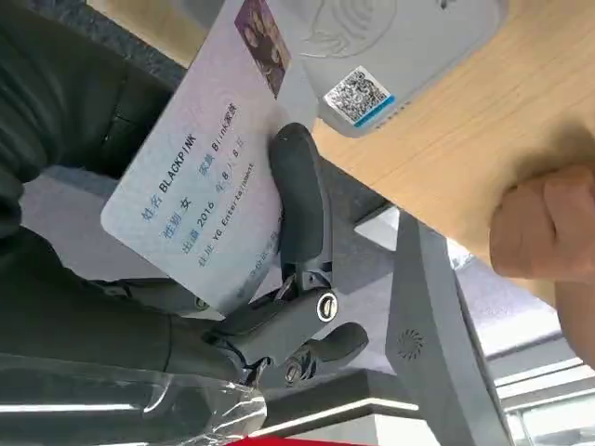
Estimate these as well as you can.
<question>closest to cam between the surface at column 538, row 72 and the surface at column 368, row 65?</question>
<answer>The surface at column 368, row 65, I think.</answer>
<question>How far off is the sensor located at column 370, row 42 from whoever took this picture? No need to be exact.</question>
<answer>It's roughly 16cm from the lens.</answer>
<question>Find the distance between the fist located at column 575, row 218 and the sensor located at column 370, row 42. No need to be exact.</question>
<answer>Best guess: 18cm.</answer>
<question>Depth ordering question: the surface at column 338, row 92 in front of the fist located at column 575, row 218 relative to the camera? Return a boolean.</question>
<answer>True</answer>
